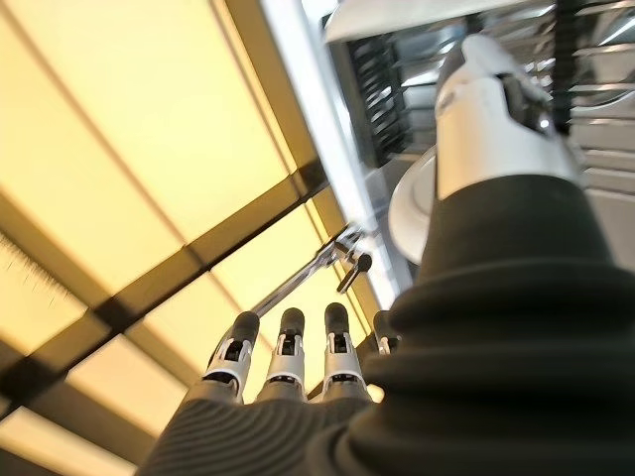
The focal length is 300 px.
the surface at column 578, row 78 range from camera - 11 in.
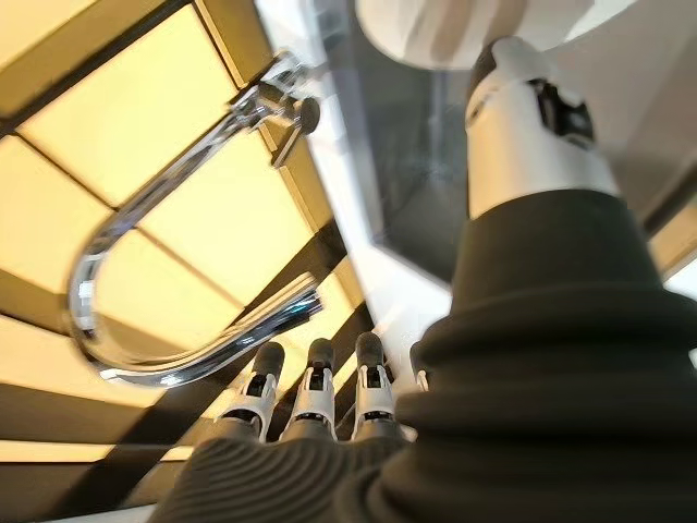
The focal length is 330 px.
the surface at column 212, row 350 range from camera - 11 in.
